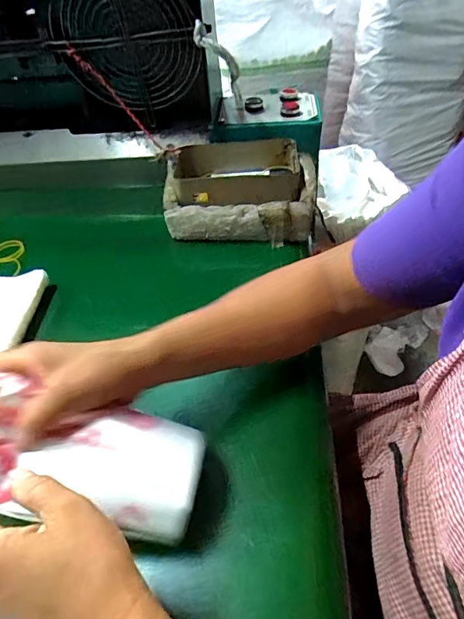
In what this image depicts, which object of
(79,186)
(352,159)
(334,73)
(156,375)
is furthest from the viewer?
(334,73)

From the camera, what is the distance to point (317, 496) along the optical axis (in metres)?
0.363

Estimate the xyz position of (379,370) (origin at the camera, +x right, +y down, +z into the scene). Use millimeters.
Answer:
(400, 164, 1199)

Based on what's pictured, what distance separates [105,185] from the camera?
28.11 inches

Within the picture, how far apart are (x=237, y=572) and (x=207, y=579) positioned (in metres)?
0.022

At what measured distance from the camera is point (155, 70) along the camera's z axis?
1.939ft

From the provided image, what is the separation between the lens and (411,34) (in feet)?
4.287

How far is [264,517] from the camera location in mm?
342

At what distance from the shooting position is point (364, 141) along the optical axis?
1494mm

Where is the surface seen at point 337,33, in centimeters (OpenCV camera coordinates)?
(33.3, -87.3, 140.0)

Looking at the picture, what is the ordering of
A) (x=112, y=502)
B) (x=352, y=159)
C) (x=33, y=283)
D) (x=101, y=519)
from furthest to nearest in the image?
(x=352, y=159), (x=33, y=283), (x=112, y=502), (x=101, y=519)

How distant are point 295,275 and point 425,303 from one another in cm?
11.0

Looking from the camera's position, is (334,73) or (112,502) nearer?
(112,502)

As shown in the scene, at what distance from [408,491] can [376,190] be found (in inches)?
32.25

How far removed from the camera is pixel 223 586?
0.311 metres

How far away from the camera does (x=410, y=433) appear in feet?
1.408

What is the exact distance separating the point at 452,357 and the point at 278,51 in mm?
1165

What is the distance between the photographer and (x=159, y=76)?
598mm

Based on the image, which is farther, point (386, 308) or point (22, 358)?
point (386, 308)

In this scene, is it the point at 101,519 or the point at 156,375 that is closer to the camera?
the point at 101,519

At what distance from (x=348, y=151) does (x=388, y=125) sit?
0.488m

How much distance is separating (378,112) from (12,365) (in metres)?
1.448

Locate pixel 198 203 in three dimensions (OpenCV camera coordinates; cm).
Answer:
(-4.4, -14.0, 58.2)
